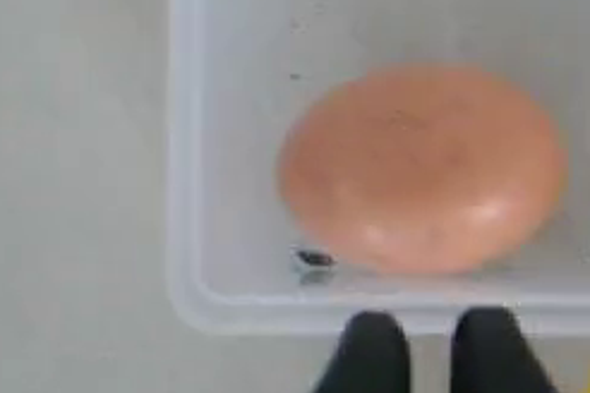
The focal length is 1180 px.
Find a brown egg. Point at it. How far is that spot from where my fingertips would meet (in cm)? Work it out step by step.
Where the fingertips would meet: pixel (434, 388), depth ≈ 12.0 cm
Brown egg: pixel (425, 166), depth ≈ 21.4 cm
Ahead = object depth − fingertip depth = 21.4 − 12.0 = 9.4 cm
Right of the fingertips ≈ -0.2 cm
Down from the fingertips ≈ -1.5 cm
Straight-line distance = √(ahead² + right² + down²) = √(9.4² + (-0.2)² + (-1.5)²) = 9.5 cm
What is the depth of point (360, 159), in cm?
21.7
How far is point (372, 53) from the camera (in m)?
0.270
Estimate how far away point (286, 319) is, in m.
0.247
